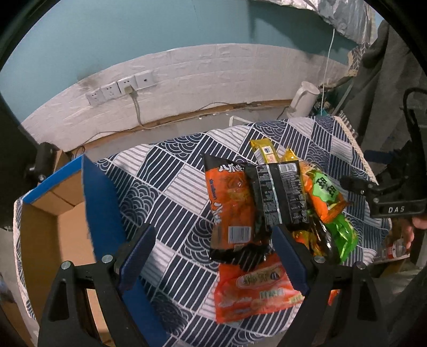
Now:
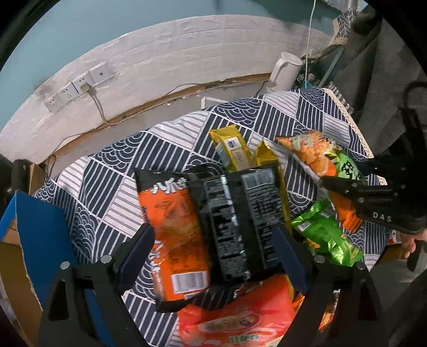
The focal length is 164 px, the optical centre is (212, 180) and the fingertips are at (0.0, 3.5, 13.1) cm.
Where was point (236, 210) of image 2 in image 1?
[274, 184]
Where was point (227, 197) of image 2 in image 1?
[269, 176]
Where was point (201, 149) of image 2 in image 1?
[244, 152]
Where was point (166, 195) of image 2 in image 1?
[229, 173]
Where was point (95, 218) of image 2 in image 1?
[156, 190]
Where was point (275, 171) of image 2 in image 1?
[297, 165]
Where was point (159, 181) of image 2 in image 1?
[224, 164]
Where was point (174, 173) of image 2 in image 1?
[231, 162]
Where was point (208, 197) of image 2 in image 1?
[258, 175]
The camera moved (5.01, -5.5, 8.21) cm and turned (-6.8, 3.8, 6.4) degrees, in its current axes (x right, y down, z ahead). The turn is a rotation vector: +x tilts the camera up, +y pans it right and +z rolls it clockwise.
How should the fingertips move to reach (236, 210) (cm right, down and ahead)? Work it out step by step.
Match in image 1: (274, 184)
Lens distortion: small
Corrected for the turn = (274, 184) rotated by (6.8, -3.8, -6.4) degrees = (261, 158)
Disparity in y = 158 − 210 = -52 px
Pixels from centre = 158 − 180 = -22 px
Depth = (focal length × move down − pixels from centre × move ahead) ÷ disparity = (164 × (-5.5) − (-22) × 8.21) ÷ (-52) = (-902 − (-180.62)) ÷ (-52) = -721.38 ÷ (-52) = 13.9 cm
Right of the camera = (x − centre x) × depth ÷ focal length = (236 − 212) × 13.9 ÷ 164 = 2.0 cm
Down from the camera = (y − centre y) × depth ÷ focal length = (210 − 180) × 13.9 ÷ 164 = 2.5 cm
Offset = (right, down, depth) − fingertips = (2.0, 2.5, 13.9) − (0.0, 3.5, 13.1) = (2.0, -1.0, 0.8) cm
Would the fingertips close on that exact spot? maybe
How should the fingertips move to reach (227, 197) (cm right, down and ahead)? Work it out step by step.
Match in image 1: (269, 176)
Lens distortion: small
Corrected for the turn = (269, 176) rotated by (6.8, -3.8, -6.4) degrees = (256, 151)
Disparity in y = 151 − 197 = -46 px
Pixels from centre = 151 − 180 = -29 px
Depth = (focal length × move down − pixels from centre × move ahead) ÷ disparity = (164 × (-5.5) − (-29) × 8.21) ÷ (-46) = (-902 − (-238.09)) ÷ (-46) = -663.91 ÷ (-46) = 14.4 cm
Right of the camera = (x − centre x) × depth ÷ focal length = (227 − 212) × 14.4 ÷ 164 = 1.3 cm
Down from the camera = (y − centre y) × depth ÷ focal length = (197 − 180) × 14.4 ÷ 164 = 1.5 cm
Offset = (right, down, depth) − fingertips = (1.3, 1.5, 14.4) − (0.0, 3.5, 13.1) = (1.3, -2.0, 1.3) cm
Would the fingertips close on that exact spot? no
